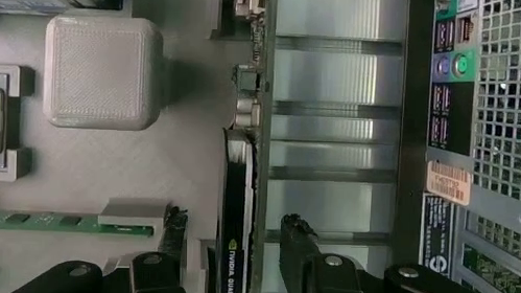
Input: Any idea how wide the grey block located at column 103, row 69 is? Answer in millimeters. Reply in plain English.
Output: A grasp on the grey block located at column 103, row 69 requires a jaw opening of about 29 mm.
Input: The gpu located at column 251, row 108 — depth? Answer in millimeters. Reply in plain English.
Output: The depth at the gpu located at column 251, row 108 is 176 mm.
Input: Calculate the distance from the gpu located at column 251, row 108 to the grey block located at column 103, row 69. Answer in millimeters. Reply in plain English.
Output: The 3D distance between the gpu located at column 251, row 108 and the grey block located at column 103, row 69 comes to 86 mm.
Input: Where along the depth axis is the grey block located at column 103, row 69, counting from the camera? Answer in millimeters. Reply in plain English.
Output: Looking through the camera, the grey block located at column 103, row 69 is about 102 mm away.
